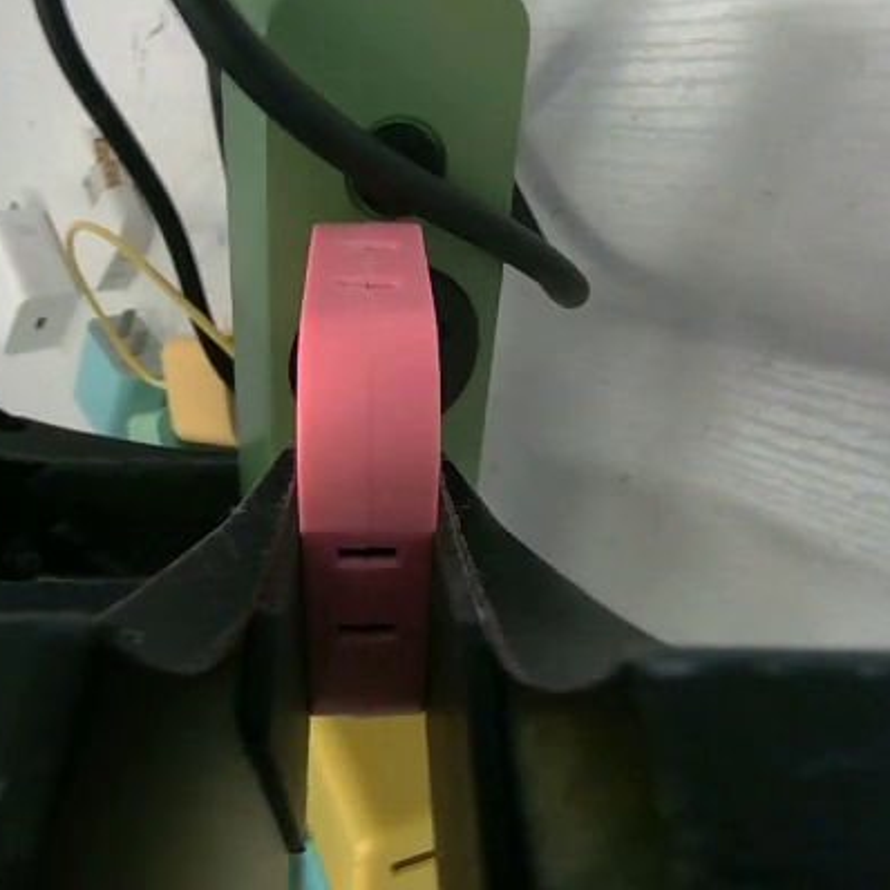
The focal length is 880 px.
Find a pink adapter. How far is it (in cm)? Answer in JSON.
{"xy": [367, 358], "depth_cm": 10.5}
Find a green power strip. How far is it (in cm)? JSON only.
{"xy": [417, 50], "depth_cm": 14.2}
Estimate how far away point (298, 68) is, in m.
0.139
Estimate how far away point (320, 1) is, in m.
0.135
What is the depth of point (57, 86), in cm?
42.7
